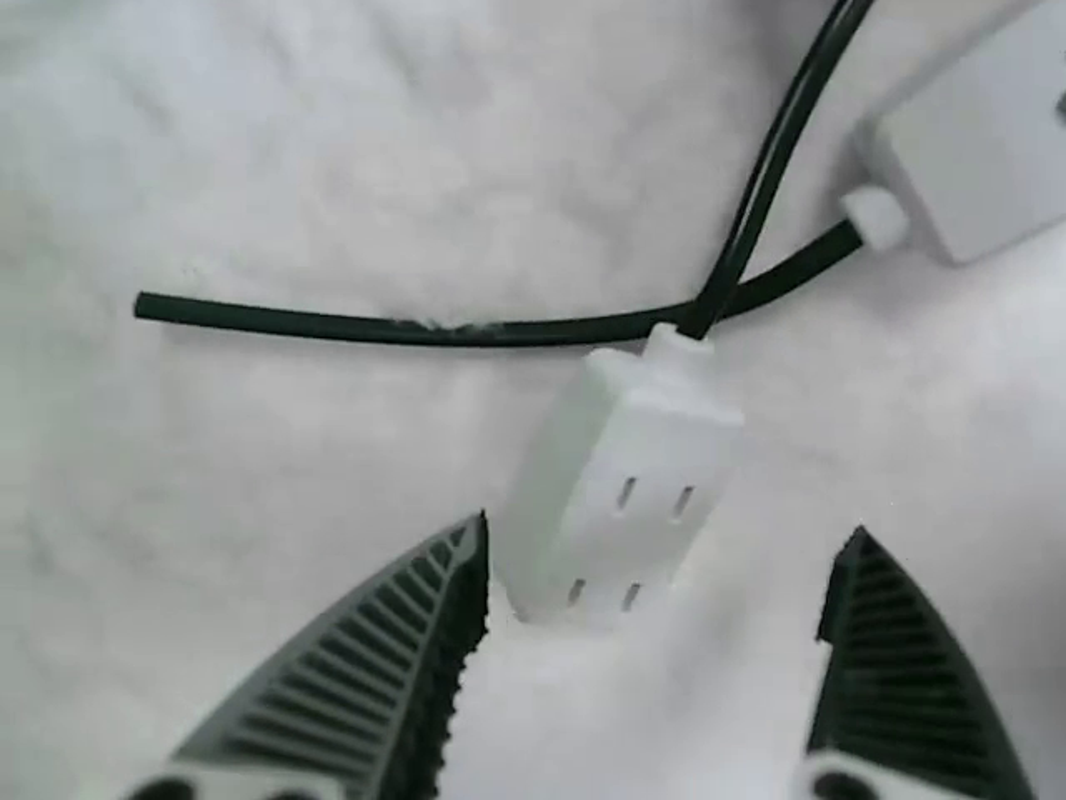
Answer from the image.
Input: From the image, estimate how long the white connector at (623, 470) really is. Answer in a sentence.
Output: The longest measurement of the white connector at (623, 470) is around 0.055 metres.
Input: For this image, determine the depth of the white connector at (623, 470). Answer in a sentence.
Output: From the viewpoint of this photo, the white connector at (623, 470) is 0.125 metres away.
Input: How wide is the white connector at (623, 470), for grasping purposes? Answer in a sentence.
Output: The white connector at (623, 470) is approximately 0.035 metres in width.
